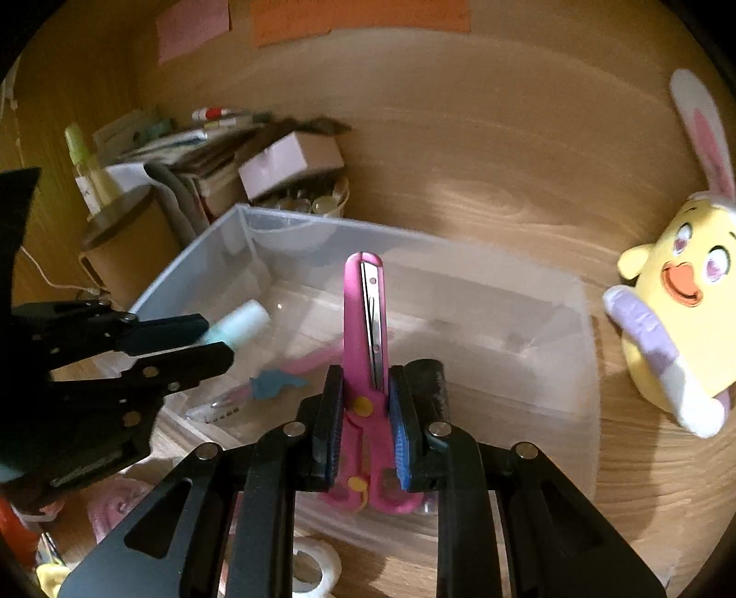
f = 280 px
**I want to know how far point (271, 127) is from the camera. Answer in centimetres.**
20.1 cm

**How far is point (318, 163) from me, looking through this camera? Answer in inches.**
8.6 in

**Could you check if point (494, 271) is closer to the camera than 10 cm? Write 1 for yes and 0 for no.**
0

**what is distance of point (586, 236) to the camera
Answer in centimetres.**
20.7 cm

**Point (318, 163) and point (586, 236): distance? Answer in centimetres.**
26.2 cm

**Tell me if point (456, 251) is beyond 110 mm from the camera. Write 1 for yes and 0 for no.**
1

